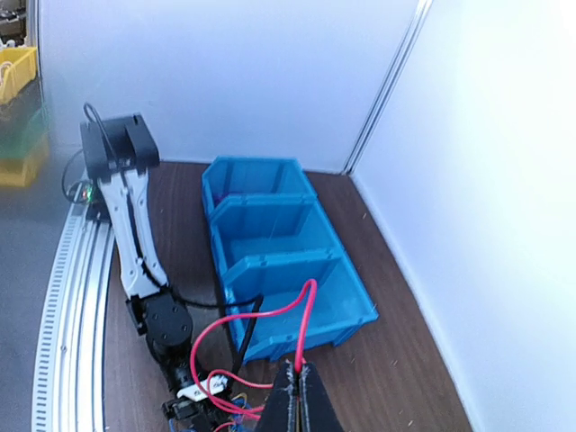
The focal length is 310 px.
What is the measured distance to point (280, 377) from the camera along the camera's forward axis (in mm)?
80

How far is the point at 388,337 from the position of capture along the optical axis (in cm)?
61.4

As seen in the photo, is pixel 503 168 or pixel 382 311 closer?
pixel 503 168

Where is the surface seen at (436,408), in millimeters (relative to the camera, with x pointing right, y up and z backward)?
(304, -411, -506)

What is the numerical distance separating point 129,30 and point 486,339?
42.86 inches

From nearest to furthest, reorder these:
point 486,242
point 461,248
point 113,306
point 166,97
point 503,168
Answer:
point 113,306, point 503,168, point 486,242, point 461,248, point 166,97

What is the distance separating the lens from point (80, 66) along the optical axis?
58.9cm

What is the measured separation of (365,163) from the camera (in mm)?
1002

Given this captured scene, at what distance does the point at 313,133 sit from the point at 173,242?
561 millimetres

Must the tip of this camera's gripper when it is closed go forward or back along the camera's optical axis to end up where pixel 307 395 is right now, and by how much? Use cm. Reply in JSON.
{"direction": "back", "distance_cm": 2.2}

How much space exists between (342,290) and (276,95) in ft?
1.842

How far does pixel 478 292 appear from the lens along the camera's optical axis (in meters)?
0.573

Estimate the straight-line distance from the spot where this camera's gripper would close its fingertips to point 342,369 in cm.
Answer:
51.2

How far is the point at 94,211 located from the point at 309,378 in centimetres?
68.8

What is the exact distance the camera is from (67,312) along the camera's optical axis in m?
0.433

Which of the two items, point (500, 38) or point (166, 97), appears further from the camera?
point (166, 97)

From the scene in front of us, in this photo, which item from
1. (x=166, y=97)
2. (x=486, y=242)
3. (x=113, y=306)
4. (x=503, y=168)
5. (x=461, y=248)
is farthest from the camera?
(x=166, y=97)

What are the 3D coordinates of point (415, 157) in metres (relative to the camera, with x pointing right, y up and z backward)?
(0.338, 0.156, -0.784)

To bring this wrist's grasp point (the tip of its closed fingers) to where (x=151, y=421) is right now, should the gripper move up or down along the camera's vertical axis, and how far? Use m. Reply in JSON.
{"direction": "down", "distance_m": 0.270}

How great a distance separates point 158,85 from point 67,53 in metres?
0.272

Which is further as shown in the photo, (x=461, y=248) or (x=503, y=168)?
(x=461, y=248)

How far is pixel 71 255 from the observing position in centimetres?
51.4

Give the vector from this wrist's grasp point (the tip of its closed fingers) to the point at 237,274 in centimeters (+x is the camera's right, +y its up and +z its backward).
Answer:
(-9.8, -5.0, -42.8)

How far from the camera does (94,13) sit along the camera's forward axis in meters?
0.510

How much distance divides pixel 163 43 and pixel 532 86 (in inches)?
33.06

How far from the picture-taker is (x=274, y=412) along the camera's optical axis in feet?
0.208

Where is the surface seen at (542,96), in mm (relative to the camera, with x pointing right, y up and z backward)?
(488, 228, -426)
